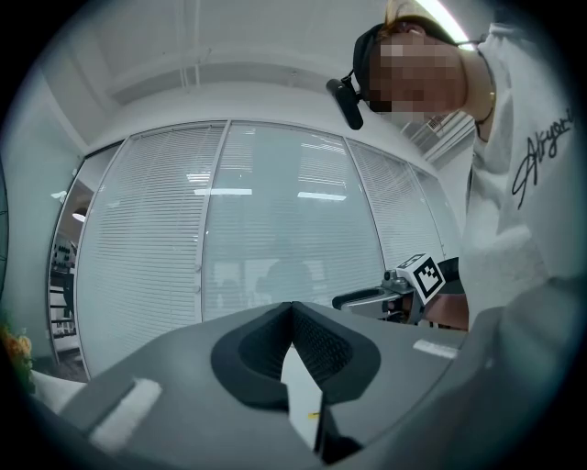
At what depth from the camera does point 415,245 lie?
0.997 m

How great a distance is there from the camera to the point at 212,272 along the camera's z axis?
596mm

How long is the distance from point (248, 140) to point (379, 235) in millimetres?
1191

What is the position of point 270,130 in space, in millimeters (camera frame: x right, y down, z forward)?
(-211, -856, 987)

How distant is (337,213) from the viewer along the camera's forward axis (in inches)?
34.10

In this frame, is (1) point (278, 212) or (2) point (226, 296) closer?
(2) point (226, 296)

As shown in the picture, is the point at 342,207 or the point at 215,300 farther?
the point at 342,207

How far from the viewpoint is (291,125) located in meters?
1.051

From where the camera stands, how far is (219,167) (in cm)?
77.6

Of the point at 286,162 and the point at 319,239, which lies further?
the point at 286,162

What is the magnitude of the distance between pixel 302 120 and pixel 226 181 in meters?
0.989

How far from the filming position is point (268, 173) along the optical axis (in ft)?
2.767

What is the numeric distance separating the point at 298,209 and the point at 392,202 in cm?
89.3

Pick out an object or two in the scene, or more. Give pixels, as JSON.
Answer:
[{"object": "yellow knife", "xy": [314, 416]}]

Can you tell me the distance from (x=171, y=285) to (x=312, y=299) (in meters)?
0.714

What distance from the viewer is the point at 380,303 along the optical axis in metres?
0.184

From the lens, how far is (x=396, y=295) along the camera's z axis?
0.188 metres

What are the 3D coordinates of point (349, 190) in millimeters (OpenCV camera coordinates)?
(405, -321, 965)
